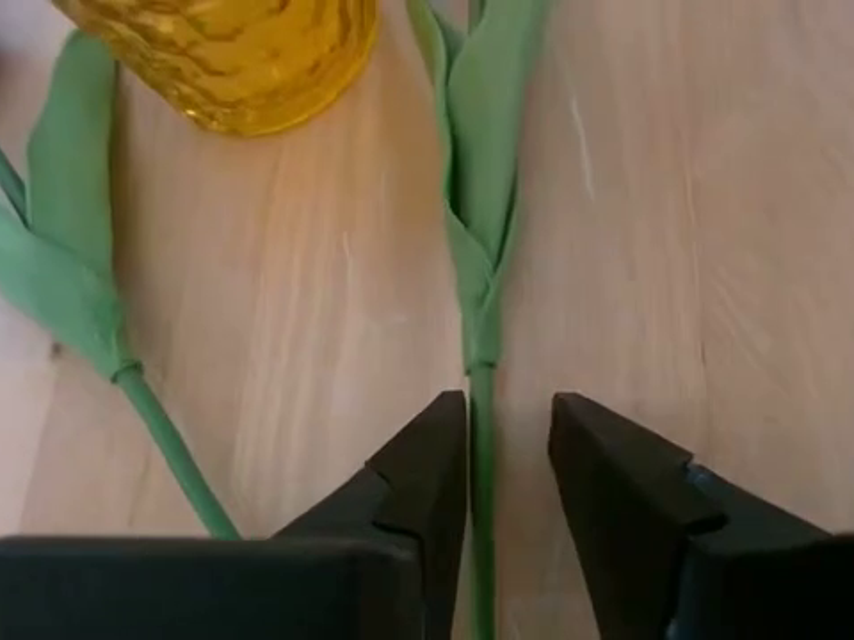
(1) Should a gripper that must stay clear of the yellow vase avoid moving right from the leaf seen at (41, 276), as seen by the camera?
Solution: yes
(2) If the yellow vase were pushed sideways toward the image's nearest edge, would it go left or right?
Solution: left
(3) Measuring x from the photo's centre, increasing to the left, is the leaf's horizontal error negative or positive?
Solution: positive
